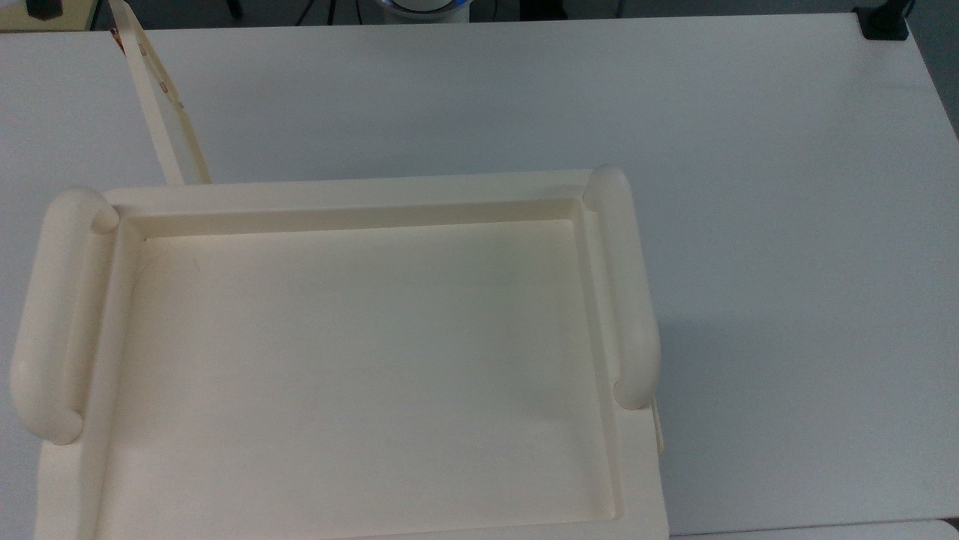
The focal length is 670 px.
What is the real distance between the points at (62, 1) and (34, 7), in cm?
2.0
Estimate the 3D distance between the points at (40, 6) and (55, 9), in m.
0.01
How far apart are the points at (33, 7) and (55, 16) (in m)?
0.02
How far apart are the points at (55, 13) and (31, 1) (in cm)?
1.6
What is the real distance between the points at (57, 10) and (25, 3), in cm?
2.1
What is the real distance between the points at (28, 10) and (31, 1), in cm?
0.8
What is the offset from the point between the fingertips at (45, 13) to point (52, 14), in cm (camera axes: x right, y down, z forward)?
0.6, 0.1, -0.1
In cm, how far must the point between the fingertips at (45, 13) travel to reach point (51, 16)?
0.7
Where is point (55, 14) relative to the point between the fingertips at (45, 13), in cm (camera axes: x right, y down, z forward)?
0.7, 0.0, 0.1
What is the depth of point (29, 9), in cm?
50.3
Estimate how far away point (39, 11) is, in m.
0.50
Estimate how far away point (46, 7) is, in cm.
50.4
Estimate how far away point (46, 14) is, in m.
0.51
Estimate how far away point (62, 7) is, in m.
0.51
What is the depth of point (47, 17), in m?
0.51
